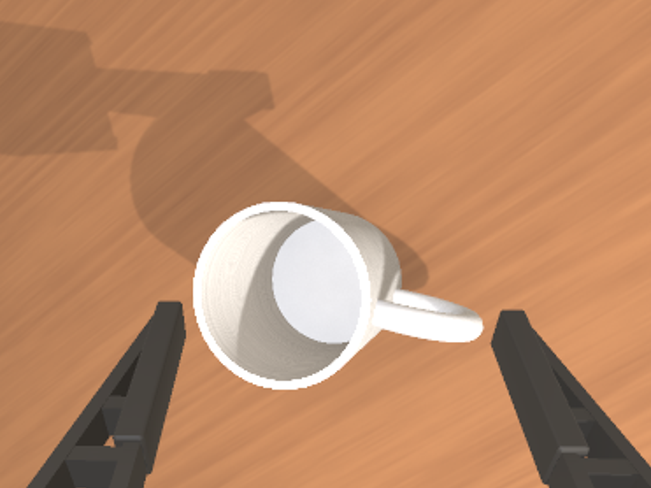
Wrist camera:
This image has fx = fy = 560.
Question: I'm trying to tell which is farther from the camera, point (600, 362) or point (109, 344). Tell me briefly.
Answer: Of point (600, 362) and point (109, 344), the more distant from the viewpoint is point (109, 344).

Question: What depth does the camera see the mug at (307, 295) at? Tell me briefly.
Answer: The mug at (307, 295) is at a depth of 0.268 m.

Question: How far apart, point to point, are point (455, 236) and the mug at (307, 295)? Tell me briefly.
Answer: Going straight from point (455, 236) to the mug at (307, 295) covers 0.073 m.

